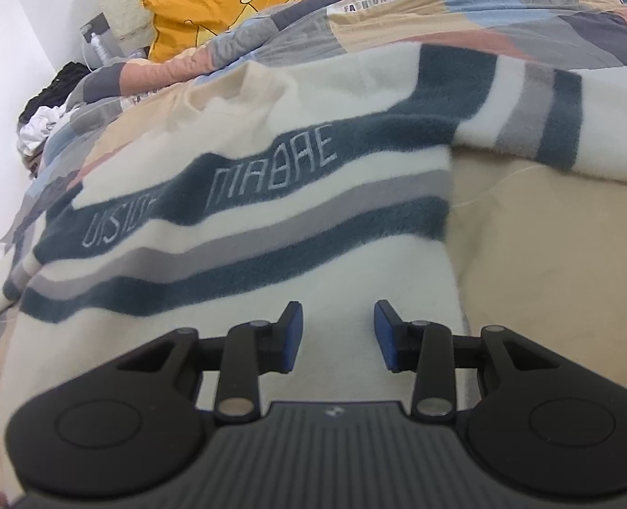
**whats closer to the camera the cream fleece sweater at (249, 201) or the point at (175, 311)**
The point at (175, 311).

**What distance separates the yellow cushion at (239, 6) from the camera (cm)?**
75 centimetres.

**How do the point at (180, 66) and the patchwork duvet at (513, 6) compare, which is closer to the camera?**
The patchwork duvet at (513, 6).

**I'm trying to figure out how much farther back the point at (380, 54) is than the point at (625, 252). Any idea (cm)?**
19 centimetres.

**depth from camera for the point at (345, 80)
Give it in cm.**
35 centimetres.

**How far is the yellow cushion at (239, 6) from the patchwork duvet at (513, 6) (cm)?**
71 centimetres.

